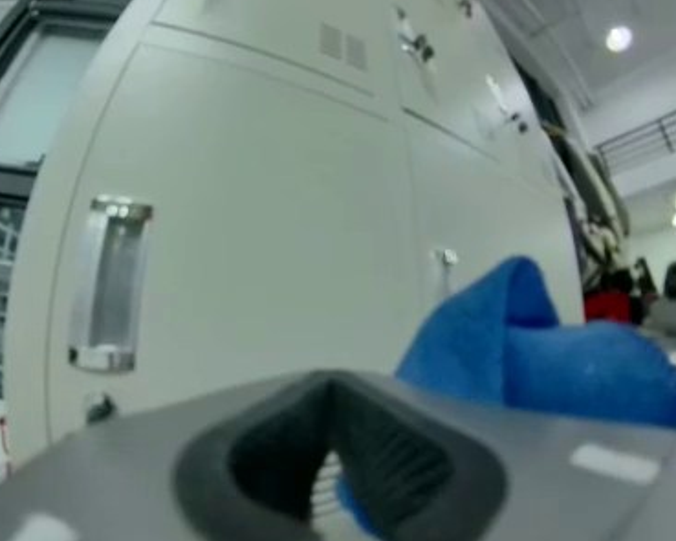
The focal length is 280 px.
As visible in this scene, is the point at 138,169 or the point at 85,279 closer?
the point at 85,279

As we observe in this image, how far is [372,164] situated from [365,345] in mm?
171

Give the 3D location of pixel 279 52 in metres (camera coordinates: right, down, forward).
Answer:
(-0.059, -0.219, 0.224)

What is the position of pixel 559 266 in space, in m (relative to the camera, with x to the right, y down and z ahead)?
(0.452, 0.004, 0.484)

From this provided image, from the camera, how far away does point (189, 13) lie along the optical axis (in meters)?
0.179

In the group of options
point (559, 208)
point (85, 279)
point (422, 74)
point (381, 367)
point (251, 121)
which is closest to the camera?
point (85, 279)

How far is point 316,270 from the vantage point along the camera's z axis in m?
0.214

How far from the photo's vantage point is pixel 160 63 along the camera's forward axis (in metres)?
0.165

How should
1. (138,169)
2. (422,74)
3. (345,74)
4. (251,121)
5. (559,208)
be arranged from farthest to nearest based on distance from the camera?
1. (559,208)
2. (422,74)
3. (345,74)
4. (251,121)
5. (138,169)

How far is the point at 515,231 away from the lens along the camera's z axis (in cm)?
39.3

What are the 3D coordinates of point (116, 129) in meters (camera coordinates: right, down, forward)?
(-0.159, -0.097, 0.147)

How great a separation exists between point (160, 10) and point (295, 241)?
0.864 ft

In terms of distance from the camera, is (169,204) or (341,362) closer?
(169,204)

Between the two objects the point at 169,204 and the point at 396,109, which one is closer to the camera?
the point at 169,204

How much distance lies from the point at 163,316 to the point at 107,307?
0.036 metres

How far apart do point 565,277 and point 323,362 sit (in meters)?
0.566

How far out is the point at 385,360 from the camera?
0.233m

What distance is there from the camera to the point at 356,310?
0.226 metres

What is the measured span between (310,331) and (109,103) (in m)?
0.230

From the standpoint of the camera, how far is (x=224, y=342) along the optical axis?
0.174 metres

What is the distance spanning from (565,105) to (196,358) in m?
6.087

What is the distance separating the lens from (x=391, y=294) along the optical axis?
0.808ft

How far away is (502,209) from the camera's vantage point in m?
0.382
